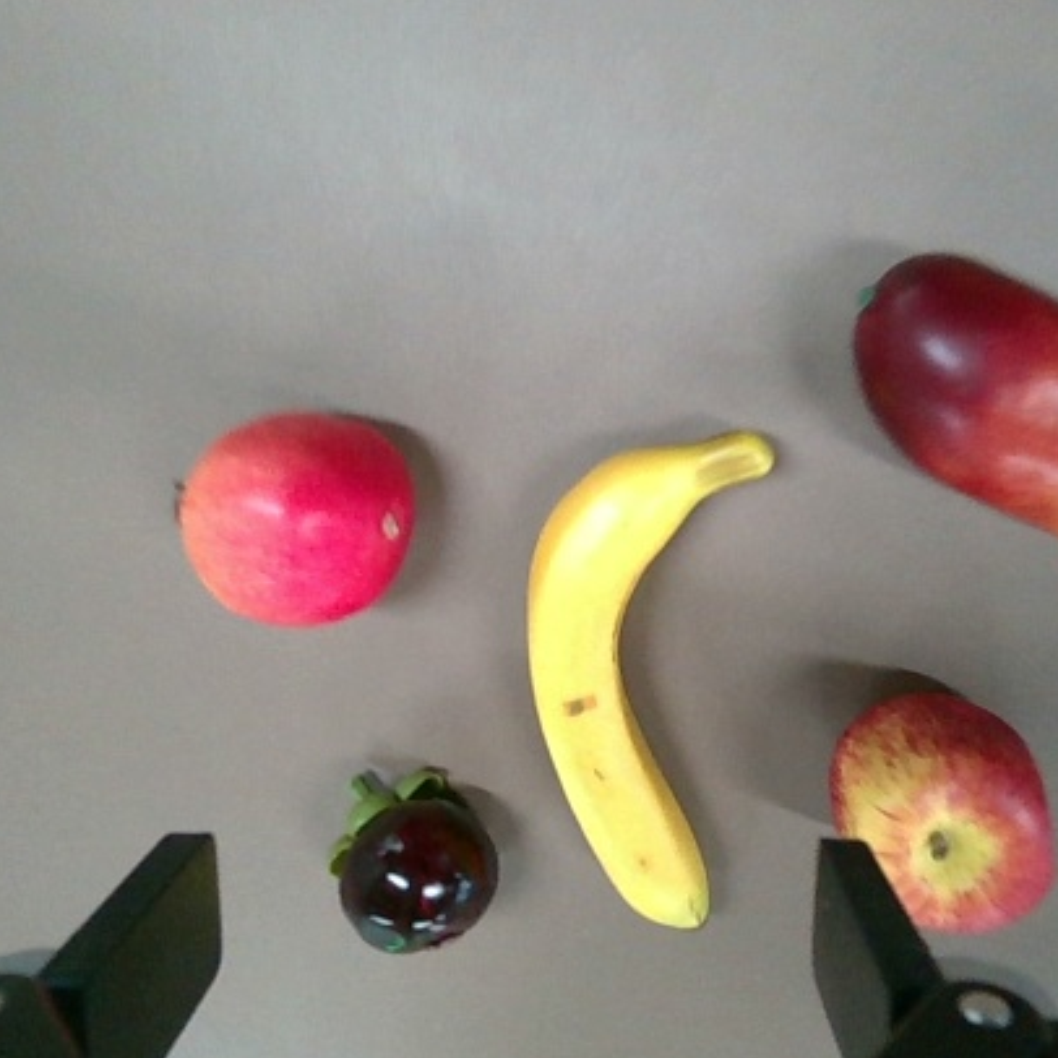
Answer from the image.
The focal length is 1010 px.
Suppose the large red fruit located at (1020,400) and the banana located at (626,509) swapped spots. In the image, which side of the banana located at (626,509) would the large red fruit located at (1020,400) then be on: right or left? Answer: Left.
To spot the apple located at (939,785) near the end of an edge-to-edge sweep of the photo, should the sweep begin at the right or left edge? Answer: Left.
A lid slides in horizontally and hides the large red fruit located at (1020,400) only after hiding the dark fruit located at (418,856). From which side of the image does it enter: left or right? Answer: Left.
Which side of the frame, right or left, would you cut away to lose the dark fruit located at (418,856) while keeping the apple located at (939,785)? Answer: Left.
